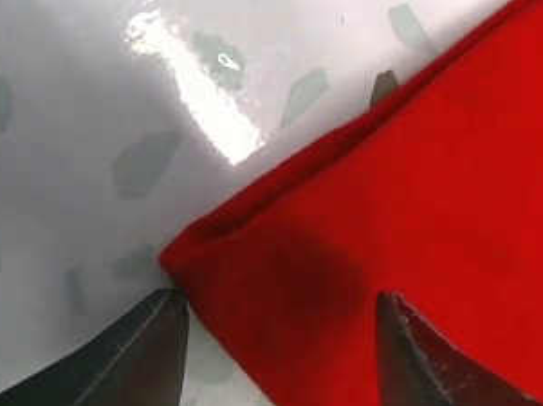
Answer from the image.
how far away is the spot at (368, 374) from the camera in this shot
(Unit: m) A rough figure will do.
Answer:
0.17 metres.
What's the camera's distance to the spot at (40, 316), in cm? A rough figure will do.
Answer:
14 centimetres.
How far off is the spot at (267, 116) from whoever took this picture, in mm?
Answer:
149 millimetres.
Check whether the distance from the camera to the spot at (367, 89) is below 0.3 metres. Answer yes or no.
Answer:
Yes.
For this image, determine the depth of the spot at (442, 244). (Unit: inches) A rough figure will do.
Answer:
7 inches.
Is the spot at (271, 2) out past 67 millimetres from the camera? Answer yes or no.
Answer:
Yes.
